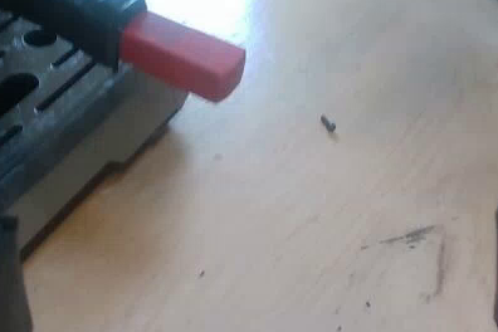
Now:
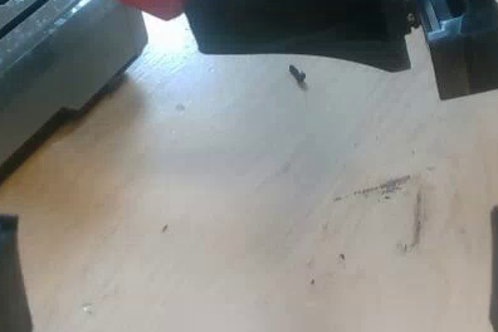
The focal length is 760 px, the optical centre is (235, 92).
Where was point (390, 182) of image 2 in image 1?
[415, 232]
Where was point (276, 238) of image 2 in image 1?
[305, 285]
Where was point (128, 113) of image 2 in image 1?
[170, 164]
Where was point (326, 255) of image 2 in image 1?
[352, 303]
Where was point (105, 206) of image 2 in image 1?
[147, 253]
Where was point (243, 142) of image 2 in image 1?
[276, 192]
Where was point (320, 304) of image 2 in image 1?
out of view
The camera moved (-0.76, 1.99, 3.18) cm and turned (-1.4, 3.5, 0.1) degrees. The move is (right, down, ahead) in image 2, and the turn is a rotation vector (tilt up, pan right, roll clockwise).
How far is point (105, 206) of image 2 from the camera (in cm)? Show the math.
Match in image 1: (147, 253)
Lens distortion: small
Corrected for the turn = (147, 253) rotated by (1.4, -3.5, -0.1) degrees = (100, 235)
Shift in y = 235 - 206 = 29 px
Pixels from centre = 235 - 92 = 143 px
Depth = (focal length * move down - pixels from centre * move ahead) / shift = (760 * 1.99 - 143 * 3.18) / 29 = (1512.4 - 454.74) / 29 = 1057.66 / 29 = 36.5 cm
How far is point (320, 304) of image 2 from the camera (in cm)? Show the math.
Match in image 1: out of view, so can't triangulate
Depth ≈ 34.3 cm
